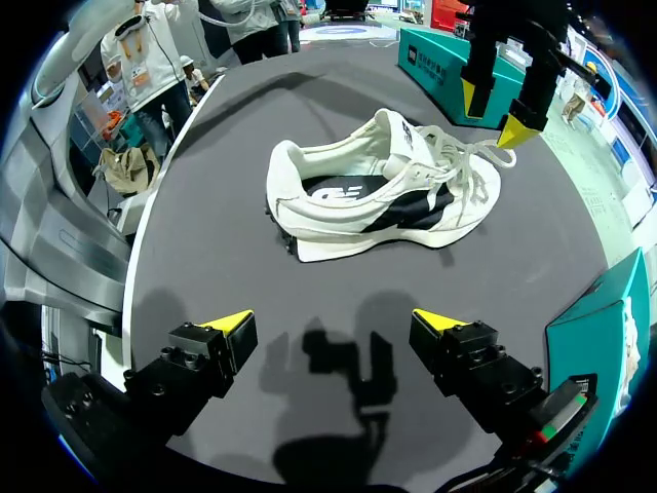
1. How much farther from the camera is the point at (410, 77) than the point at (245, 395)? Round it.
28 cm.
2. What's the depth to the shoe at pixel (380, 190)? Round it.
17 cm.
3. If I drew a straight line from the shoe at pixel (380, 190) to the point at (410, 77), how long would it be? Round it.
53 cm.
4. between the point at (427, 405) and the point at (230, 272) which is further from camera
The point at (230, 272).
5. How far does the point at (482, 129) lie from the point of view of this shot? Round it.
34 cm.
